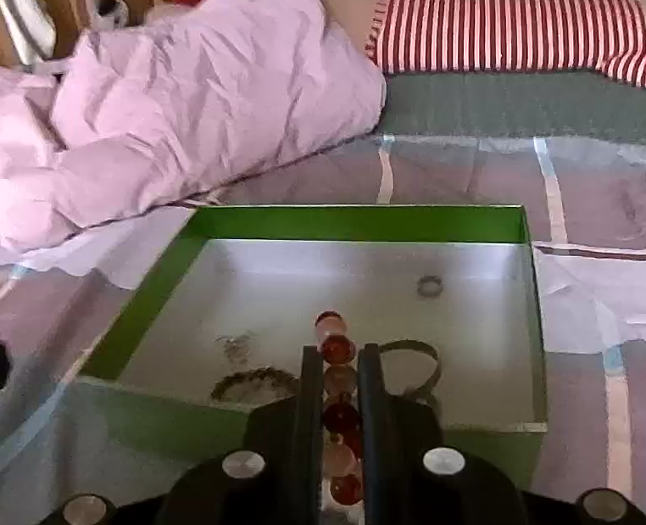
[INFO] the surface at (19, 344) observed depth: 17.0 inches
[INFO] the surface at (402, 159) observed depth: 24.2 inches
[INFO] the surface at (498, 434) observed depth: 9.0 inches
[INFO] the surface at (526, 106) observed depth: 27.8 inches
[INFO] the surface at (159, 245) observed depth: 21.2 inches
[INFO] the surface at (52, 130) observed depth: 23.6 inches
